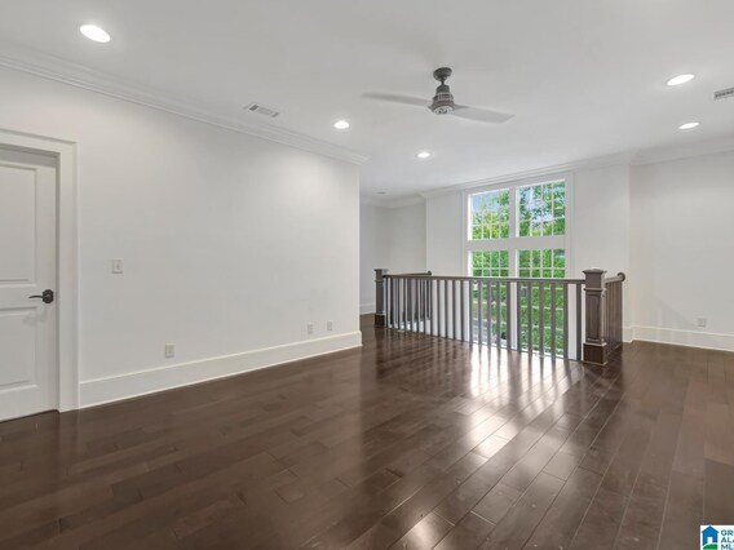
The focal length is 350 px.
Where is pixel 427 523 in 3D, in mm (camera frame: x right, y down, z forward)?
(261, 1098, 1550)

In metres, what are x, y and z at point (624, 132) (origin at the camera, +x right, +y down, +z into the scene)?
(3.09, -1.72, 4.34)

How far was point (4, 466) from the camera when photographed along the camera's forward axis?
1914 millimetres

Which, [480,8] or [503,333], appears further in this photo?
[503,333]

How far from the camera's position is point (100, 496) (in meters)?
1.68

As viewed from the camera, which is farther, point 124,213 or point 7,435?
point 124,213

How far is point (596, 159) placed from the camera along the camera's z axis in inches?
212

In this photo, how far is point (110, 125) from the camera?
113 inches

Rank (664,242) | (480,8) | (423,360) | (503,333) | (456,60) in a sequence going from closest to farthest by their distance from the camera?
(480,8) → (456,60) → (423,360) → (664,242) → (503,333)

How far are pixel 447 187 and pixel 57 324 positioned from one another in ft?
21.4

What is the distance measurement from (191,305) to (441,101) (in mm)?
2889

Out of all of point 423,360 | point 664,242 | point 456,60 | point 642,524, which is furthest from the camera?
point 664,242

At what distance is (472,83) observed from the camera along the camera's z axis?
304 centimetres

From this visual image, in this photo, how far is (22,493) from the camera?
168 cm

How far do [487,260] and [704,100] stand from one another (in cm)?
377

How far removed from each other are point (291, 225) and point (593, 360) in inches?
152

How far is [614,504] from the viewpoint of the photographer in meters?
1.72

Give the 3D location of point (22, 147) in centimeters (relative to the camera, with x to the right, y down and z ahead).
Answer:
(-262, -97, 252)

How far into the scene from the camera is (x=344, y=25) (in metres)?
2.28

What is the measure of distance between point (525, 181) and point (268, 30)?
17.2 ft

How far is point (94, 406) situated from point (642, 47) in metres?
5.01

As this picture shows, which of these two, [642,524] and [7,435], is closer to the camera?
[642,524]

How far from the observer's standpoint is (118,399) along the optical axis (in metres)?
2.87
